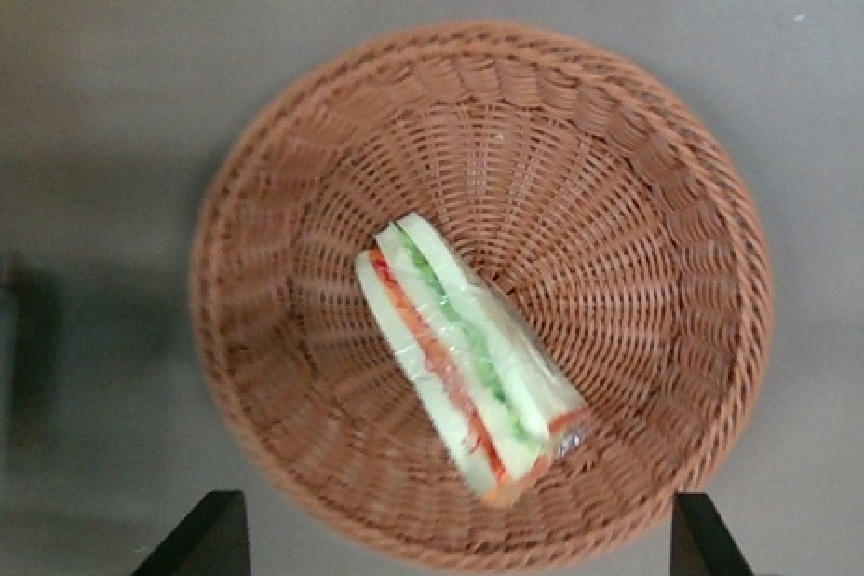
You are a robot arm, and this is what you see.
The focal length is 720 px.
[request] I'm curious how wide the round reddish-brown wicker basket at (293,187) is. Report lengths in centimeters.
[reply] Roughly 28.6 cm
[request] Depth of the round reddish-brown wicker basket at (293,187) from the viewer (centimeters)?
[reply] Roughly 37.7 cm
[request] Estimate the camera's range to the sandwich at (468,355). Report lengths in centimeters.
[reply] Roughly 32.8 cm
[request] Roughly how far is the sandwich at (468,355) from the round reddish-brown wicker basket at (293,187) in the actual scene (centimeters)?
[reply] Roughly 13.5 cm
